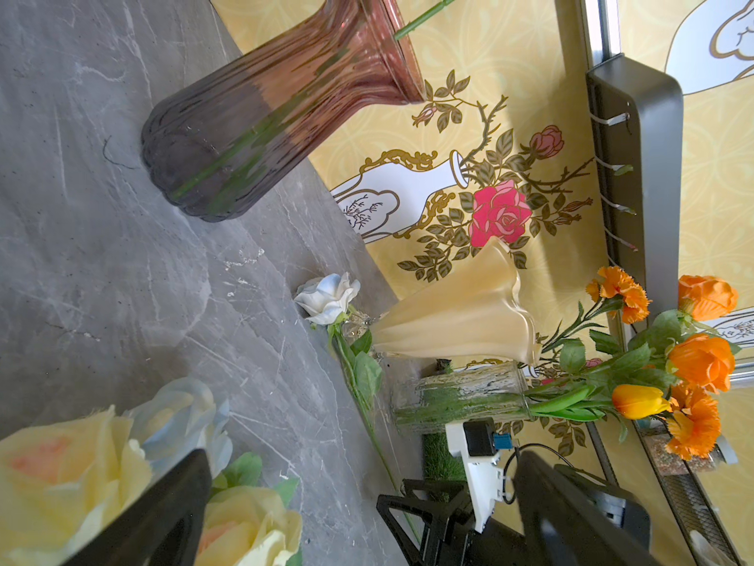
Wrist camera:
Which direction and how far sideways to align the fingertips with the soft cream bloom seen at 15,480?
11.4cm left

